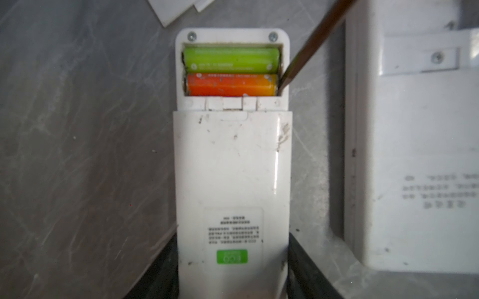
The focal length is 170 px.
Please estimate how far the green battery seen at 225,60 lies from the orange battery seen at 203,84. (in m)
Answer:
Roughly 0.014 meters.
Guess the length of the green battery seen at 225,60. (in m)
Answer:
Approximately 0.043 meters.
